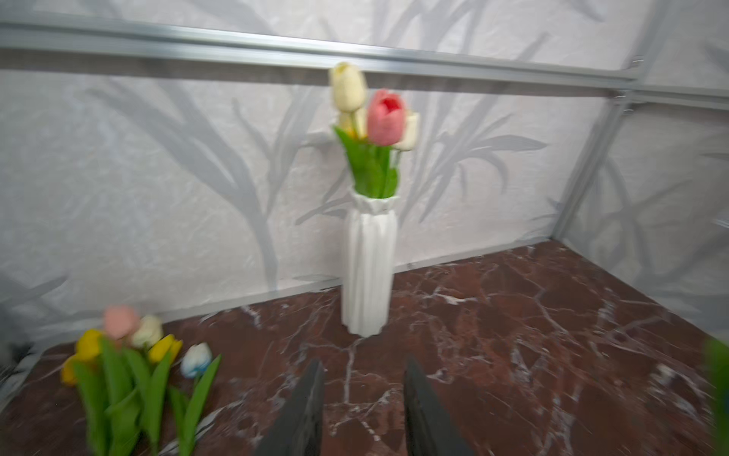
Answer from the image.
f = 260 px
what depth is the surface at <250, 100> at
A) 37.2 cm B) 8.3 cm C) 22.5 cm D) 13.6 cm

A

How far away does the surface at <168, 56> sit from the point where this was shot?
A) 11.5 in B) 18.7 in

A

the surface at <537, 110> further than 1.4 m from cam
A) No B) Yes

A

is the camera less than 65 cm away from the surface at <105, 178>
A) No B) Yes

B

